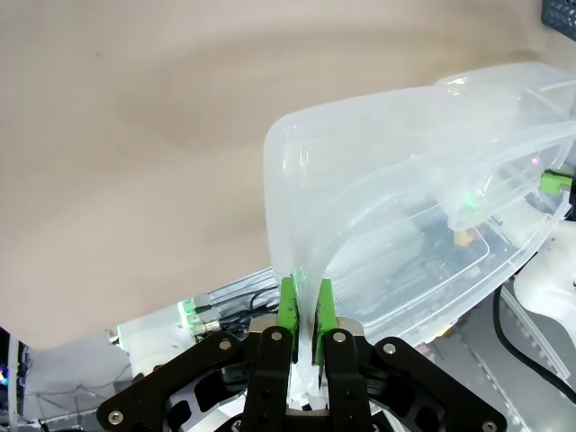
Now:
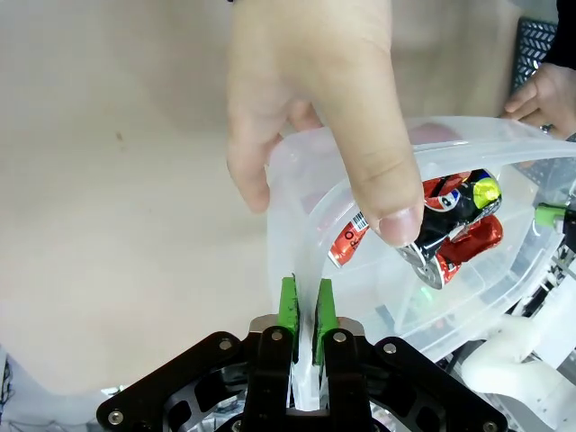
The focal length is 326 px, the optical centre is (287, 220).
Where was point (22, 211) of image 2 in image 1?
out of view
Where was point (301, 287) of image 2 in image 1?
moved
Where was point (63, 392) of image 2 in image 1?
[46, 346]
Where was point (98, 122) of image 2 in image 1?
out of view
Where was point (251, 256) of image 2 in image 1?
[252, 116]
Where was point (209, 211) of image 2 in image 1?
[184, 45]
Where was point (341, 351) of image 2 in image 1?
on the gripper
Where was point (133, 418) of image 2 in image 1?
on the gripper
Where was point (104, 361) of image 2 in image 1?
[80, 296]
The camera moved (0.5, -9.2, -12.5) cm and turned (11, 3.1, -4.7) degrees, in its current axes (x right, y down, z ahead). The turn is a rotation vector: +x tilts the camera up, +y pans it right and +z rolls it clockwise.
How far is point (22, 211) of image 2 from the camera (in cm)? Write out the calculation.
In image 1: out of view, so can't triangulate
Depth ≈ 27.4 cm
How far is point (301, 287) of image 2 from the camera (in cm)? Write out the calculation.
In image 1: it moved, so can't triangulate
Depth ≈ 13.7 cm
